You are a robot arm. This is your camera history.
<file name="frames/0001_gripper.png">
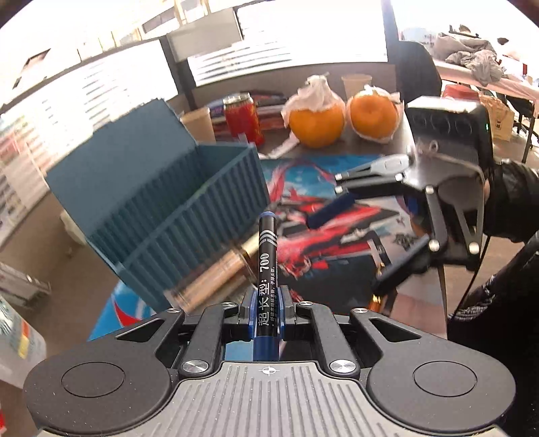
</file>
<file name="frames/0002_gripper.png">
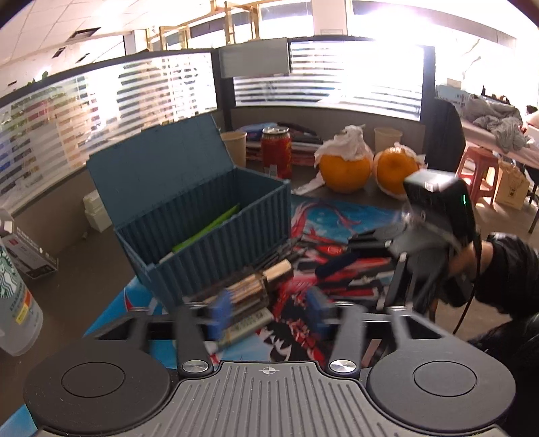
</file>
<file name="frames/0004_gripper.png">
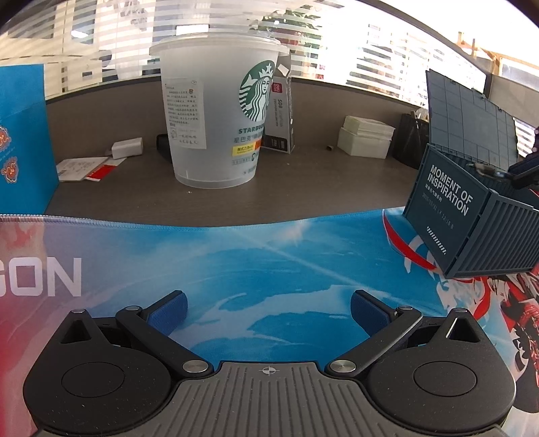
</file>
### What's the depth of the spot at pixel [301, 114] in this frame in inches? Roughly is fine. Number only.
17

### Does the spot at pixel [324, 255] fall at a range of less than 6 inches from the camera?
No

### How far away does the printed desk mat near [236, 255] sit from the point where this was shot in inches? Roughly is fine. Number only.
8

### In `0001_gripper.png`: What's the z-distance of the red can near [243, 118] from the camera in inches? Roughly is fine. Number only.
18

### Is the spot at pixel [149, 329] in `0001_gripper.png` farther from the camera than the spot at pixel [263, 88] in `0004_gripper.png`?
No

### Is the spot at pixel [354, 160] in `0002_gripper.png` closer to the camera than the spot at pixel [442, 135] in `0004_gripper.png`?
No

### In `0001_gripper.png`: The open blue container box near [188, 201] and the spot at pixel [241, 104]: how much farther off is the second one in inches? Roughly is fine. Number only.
8

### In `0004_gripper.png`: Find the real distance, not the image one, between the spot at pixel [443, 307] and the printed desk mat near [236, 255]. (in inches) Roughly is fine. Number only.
7

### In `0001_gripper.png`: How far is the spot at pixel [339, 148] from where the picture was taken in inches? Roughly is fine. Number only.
17

